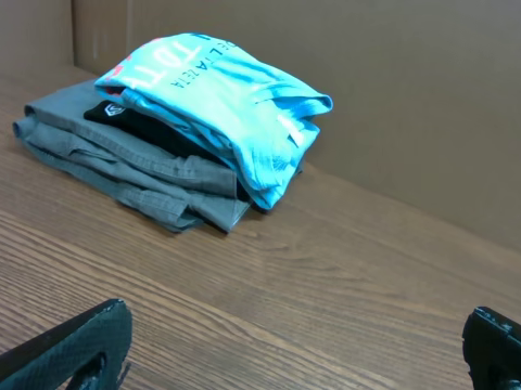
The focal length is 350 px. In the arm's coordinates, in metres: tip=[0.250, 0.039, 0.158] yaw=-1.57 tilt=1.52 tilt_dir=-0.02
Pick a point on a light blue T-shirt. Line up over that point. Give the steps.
Light blue T-shirt: pixel (189, 80)
Spot straight below the gripper: below the picture
Error right in the picture ~ -0.115 m
Error up in the picture ~ 0.337 m
Picture right, in the arm's axes = (cos(yaw), sin(yaw)) = (cos(-1.57), sin(-1.57)) = (0.001, -1.000)
Picture up, in the arm's axes = (-sin(yaw), cos(yaw)) = (1.000, 0.001)
Move = error right * picture right + error up * picture up = -0.115 * (0.001, -1.000) + 0.337 * (1.000, 0.001) = (0.337, 0.115) m
Target = tip + move = (0.250, 0.039) + (0.337, 0.115) = (0.587, 0.154) m
Distance to move = sqrt(0.337**2 + 0.115**2) = 0.356 m
Lined up already (within 0.02 m)? 0.356 >= 0.02, so no
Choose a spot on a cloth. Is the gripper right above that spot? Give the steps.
Cloth: pixel (180, 190)
Spot straight below the gripper: below the picture
Error right in the picture ~ -0.083 m
Error up in the picture ~ 0.254 m
Picture right, in the arm's axes = (cos(yaw), sin(yaw)) = (cos(-1.57), sin(-1.57)) = (0.001, -1.000)
Picture up, in the arm's axes = (-sin(yaw), cos(yaw)) = (1.000, 0.001)
Move = error right * picture right + error up * picture up = -0.083 * (0.001, -1.000) + 0.254 * (1.000, 0.001) = (0.254, 0.083) m
Target = tip + move = (0.250, 0.039) + (0.254, 0.083) = (0.504, 0.122) m
Distance to move = sqrt(0.254**2 + 0.083**2) = 0.267 m
Lined up (within 0.02 m)? 0.267 >= 0.02, so no
